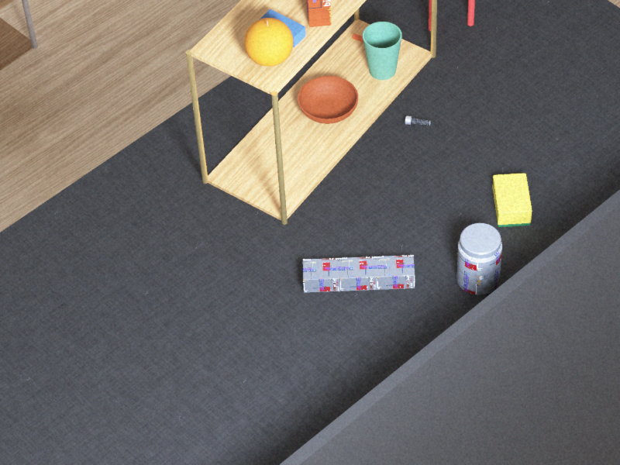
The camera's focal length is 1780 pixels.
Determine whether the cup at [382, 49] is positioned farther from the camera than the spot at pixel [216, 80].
no

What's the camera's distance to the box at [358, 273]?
about 9.8 ft

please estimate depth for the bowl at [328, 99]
about 10.8 ft

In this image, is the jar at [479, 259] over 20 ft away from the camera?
no

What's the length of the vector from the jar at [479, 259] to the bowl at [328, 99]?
about 1.7 ft

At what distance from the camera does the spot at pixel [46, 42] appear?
about 15.6 ft

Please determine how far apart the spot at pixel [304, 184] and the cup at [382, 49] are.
about 1.0 ft

